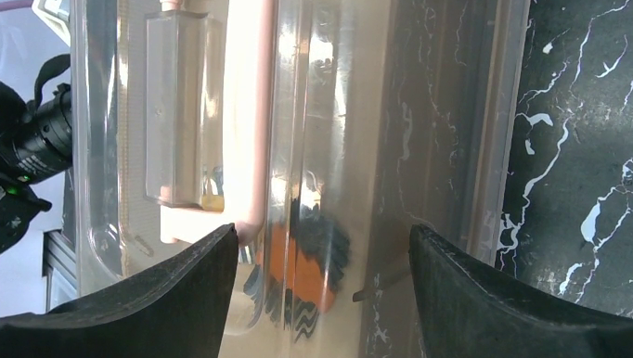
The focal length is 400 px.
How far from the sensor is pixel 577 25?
0.256 m

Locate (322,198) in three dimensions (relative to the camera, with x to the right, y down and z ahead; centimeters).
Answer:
(0.2, 0.6, 12.9)

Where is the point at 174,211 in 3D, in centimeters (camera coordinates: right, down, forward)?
(-6.0, 1.4, 17.1)

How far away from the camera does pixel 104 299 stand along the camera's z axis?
3.14 inches

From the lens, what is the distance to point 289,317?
140 mm

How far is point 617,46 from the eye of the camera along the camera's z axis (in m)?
0.244

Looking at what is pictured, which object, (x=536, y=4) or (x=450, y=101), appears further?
(x=536, y=4)

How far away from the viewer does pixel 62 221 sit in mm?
750

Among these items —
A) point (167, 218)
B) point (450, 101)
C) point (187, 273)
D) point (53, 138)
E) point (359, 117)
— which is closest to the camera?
point (187, 273)

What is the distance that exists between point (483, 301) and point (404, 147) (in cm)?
6.6

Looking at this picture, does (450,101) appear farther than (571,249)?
No

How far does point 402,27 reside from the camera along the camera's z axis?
0.395 feet

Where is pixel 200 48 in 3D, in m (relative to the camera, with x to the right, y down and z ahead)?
(-0.047, -0.053, 0.164)

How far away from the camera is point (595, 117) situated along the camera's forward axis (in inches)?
10.01

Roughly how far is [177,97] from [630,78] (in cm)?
26.5

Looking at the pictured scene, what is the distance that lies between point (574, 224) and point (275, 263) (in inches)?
8.98

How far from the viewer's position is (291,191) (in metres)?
0.133

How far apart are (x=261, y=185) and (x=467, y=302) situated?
0.254 feet

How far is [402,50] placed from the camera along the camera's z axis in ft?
0.404

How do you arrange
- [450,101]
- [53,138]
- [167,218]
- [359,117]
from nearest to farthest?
[359,117], [450,101], [167,218], [53,138]

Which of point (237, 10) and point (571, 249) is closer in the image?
point (237, 10)

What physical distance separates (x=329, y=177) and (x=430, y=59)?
0.174 feet

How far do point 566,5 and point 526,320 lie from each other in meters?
0.275
